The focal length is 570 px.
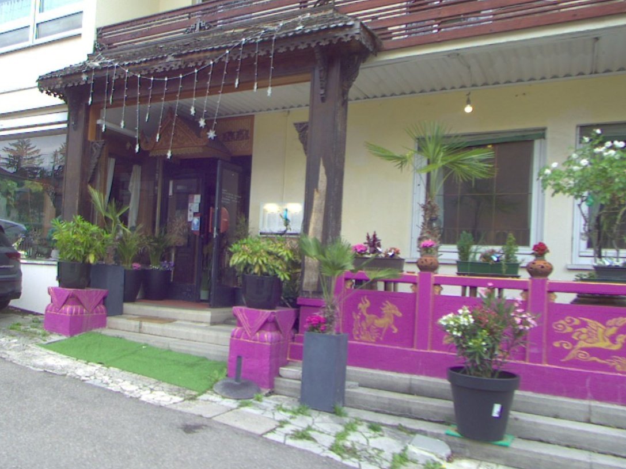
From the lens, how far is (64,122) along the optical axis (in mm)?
8666

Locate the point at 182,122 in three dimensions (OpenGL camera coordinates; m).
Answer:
(-1.96, 1.62, -8.38)

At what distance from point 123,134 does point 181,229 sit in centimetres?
185

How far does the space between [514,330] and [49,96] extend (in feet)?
24.0

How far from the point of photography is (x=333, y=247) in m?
5.97

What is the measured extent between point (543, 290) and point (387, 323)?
4.89 ft

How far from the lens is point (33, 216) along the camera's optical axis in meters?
24.4

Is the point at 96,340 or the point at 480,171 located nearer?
the point at 480,171

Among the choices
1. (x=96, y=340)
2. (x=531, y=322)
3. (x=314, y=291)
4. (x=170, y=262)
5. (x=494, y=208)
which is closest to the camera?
(x=531, y=322)

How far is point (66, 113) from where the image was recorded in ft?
28.2

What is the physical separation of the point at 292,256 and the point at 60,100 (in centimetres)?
501

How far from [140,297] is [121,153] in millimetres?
2345

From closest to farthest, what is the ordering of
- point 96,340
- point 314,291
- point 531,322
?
point 531,322, point 314,291, point 96,340

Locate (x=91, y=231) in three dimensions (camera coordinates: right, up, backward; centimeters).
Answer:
(-296, 4, -727)

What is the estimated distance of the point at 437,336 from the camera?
19.6 feet

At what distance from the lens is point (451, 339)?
5249mm

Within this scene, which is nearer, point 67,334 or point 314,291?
point 314,291

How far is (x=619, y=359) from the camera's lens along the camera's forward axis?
5.41 metres

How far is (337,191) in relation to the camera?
6542mm

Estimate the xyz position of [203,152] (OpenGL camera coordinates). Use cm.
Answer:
(-166, 118, -842)

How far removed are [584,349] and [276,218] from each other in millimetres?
4500

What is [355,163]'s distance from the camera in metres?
8.27
